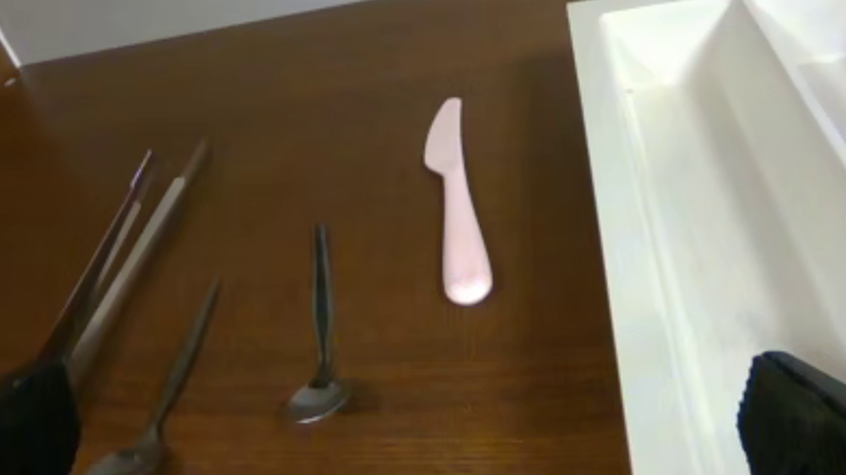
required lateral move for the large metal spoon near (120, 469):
left
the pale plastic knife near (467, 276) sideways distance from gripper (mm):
24 to the right
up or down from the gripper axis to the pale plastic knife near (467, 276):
down
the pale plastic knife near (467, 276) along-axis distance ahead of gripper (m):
0.187
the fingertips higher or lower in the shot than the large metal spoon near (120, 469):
higher
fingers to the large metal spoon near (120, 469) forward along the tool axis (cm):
12.4
